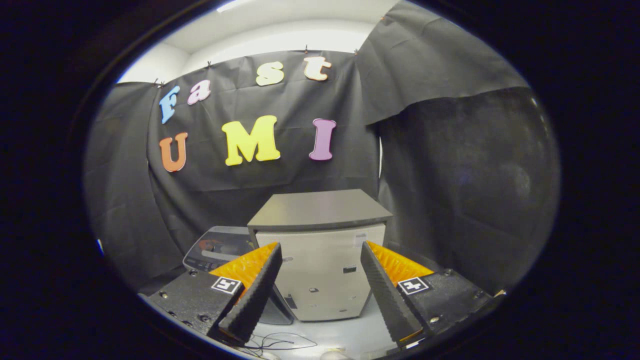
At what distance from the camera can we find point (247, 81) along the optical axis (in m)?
0.775

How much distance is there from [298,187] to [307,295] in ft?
2.349

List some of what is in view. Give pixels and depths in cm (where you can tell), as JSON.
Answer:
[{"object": "thin dark cable", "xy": [280, 342]}, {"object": "pale box-shaped cabinet", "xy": [320, 270], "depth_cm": 39.1}, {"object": "small square black-and-white marker", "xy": [226, 285], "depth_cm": 6.0}, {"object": "low rounded appliance", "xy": [217, 247], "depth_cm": 55.2}]

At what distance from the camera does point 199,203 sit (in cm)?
88.1

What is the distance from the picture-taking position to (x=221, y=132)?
32.44 inches

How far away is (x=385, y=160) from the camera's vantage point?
0.909m

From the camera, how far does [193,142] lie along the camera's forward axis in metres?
0.788

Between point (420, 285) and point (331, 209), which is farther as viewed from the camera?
point (331, 209)

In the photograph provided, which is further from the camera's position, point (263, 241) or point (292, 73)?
point (292, 73)

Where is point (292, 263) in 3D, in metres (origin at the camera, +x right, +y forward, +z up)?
(-0.087, 0.375, -0.256)

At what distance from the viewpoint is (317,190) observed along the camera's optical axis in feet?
3.336

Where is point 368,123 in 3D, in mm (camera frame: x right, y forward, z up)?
(258, 862, 389)

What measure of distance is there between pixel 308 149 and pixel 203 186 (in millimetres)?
779

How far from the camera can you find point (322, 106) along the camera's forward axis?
2.979ft

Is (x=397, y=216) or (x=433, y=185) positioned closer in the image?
(x=433, y=185)

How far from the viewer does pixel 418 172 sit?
2.115 feet

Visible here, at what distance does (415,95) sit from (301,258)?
2.380 ft

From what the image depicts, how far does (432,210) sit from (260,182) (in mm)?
946
